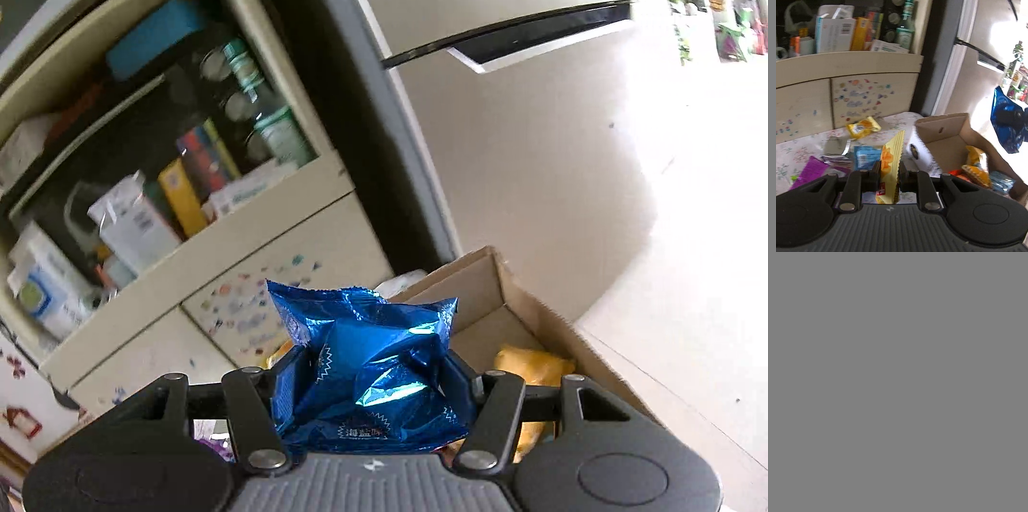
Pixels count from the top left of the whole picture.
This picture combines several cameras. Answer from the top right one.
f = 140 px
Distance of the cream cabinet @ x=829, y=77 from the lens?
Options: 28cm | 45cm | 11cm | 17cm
28cm
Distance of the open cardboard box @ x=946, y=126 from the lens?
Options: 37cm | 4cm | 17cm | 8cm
37cm
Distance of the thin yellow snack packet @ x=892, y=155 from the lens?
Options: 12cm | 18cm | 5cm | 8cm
12cm
